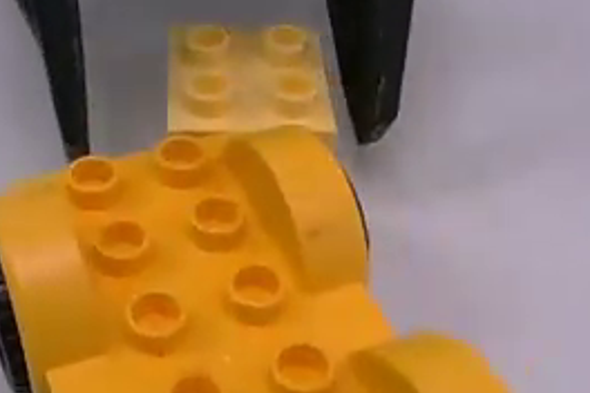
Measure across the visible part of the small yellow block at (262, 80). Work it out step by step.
Actual size ≈ 3.1 cm
Endpoints: (171, 75), (327, 85)
Apparent size = √((327 - 171)² + (85 - 75)²) = 156 px
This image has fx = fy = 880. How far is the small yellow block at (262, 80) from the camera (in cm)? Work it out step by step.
Depth = focal length · actual size / apparent size = 880 · 3.1 / 156 = 17.5 cm
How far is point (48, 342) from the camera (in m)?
0.127
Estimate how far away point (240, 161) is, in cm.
15.0
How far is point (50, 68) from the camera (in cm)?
15.9
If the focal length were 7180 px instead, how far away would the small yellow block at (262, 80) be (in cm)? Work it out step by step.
Depth = focal length · actual size / apparent size = 7180 · 3.1 / 156 = 142.7 cm
